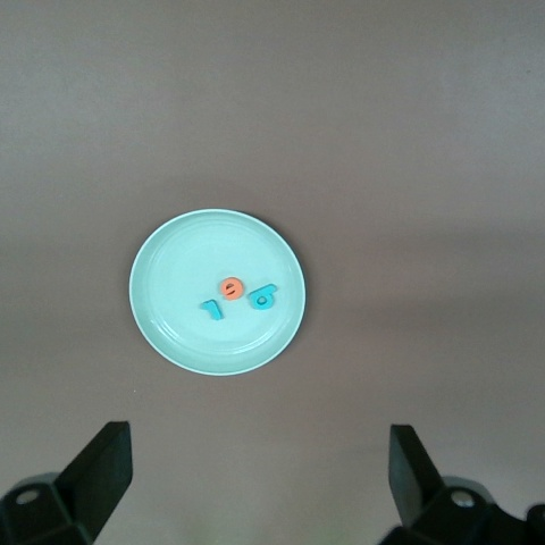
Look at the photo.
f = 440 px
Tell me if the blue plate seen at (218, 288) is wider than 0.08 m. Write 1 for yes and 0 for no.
1
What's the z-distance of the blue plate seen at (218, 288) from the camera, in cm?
Close to 51.8 cm.
